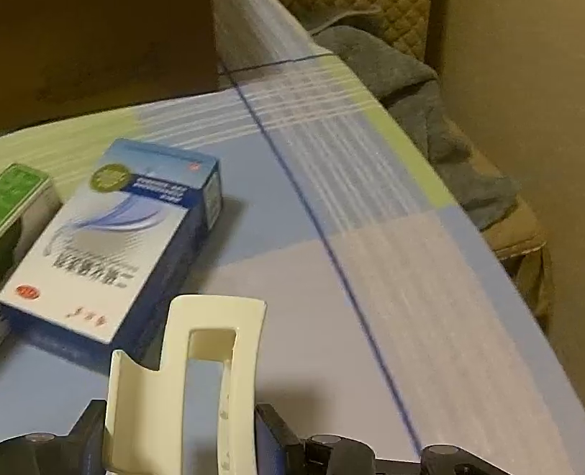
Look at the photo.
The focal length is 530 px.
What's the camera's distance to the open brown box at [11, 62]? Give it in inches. Around 12.3 inches.
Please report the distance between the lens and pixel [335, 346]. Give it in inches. Around 10.0 inches.
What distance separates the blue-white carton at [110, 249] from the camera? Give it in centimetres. Around 23.6 centimetres.
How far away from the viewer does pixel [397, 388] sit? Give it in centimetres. Around 24.1 centimetres.
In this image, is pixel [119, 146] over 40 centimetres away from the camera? No.
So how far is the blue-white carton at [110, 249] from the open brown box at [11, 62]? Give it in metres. Around 0.179 metres.
